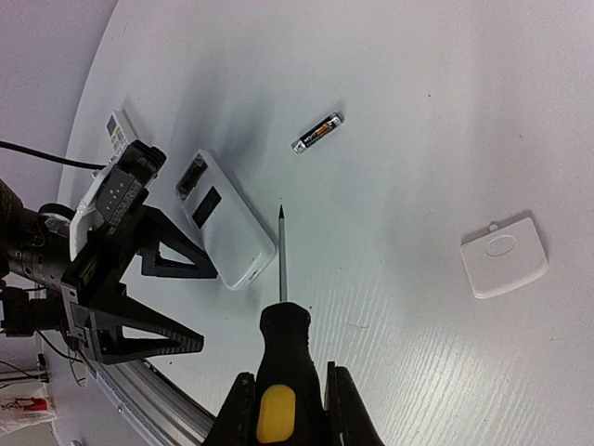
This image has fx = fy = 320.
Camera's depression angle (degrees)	57°
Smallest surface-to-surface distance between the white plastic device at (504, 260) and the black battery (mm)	120 millimetres
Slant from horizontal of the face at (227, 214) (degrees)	1°
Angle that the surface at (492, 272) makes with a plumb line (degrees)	88°
